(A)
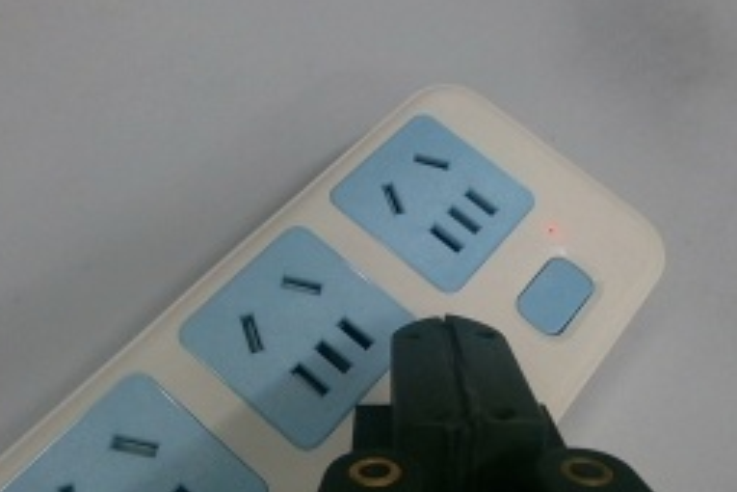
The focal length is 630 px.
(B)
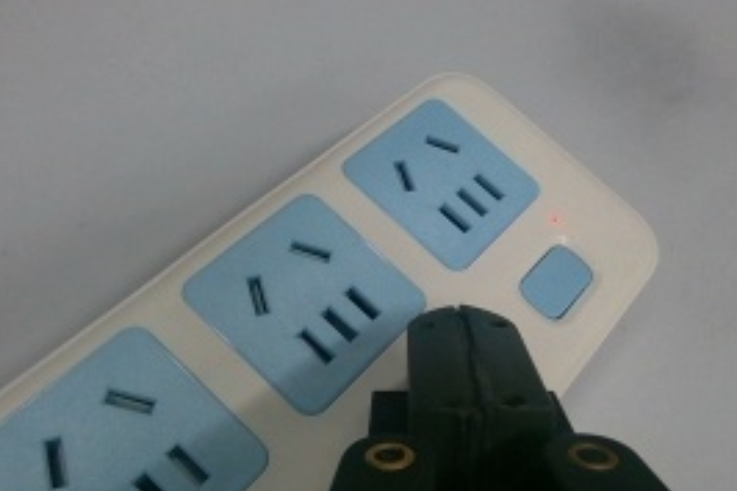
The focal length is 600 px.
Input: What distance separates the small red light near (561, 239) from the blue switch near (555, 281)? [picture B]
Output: about 1.1 centimetres
